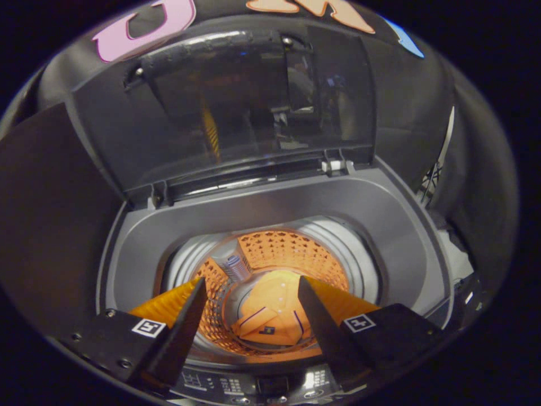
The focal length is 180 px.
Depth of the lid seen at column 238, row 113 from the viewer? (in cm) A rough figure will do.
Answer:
About 18cm from the camera.
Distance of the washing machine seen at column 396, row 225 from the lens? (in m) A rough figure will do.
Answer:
It's roughly 0.17m from the lens.
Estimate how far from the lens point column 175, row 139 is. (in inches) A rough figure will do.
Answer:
Around 7in.
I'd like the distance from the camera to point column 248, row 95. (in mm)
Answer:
About 165mm.
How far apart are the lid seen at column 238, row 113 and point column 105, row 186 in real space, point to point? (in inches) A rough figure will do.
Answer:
They're about 9in apart.
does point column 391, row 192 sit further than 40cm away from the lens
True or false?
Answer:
False
